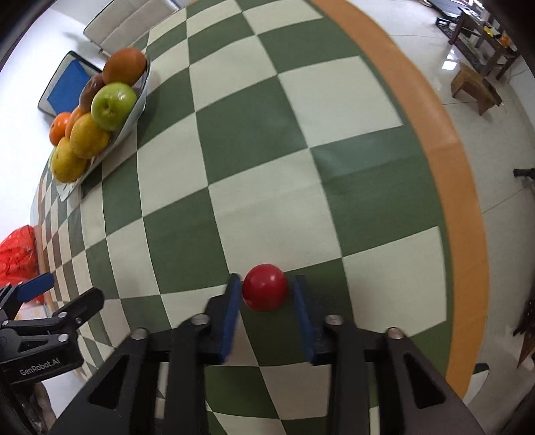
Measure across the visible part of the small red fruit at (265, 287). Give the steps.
Real size ~ 3.0 cm
Endpoints: (265, 263), (265, 312)
Apparent size = 312 - 263 = 49 px
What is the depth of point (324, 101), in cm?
12.9
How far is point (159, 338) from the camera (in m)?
0.069
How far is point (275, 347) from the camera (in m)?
0.138
